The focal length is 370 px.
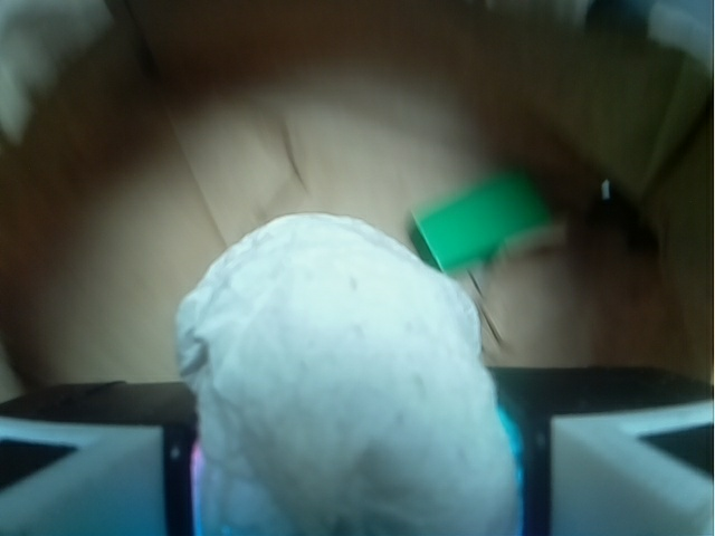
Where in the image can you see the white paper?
[341,369]

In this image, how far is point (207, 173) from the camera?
18.0 centimetres

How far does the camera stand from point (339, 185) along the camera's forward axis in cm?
18.3

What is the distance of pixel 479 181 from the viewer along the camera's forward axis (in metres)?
0.180

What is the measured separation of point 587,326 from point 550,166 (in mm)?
77

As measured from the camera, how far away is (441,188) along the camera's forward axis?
18.4 centimetres

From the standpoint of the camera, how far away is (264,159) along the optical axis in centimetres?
18.4

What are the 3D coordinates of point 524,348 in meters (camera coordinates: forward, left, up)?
(0.165, -0.084, -0.034)

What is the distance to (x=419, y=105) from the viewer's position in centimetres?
18.3

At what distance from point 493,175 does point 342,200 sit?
0.246 ft

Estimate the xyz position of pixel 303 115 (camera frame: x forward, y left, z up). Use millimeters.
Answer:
(187, 19, 81)

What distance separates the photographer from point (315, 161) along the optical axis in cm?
18.5

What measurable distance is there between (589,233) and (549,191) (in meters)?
0.027

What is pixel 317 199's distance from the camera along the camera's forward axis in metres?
0.181

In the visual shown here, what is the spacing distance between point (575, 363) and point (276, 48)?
0.206 metres
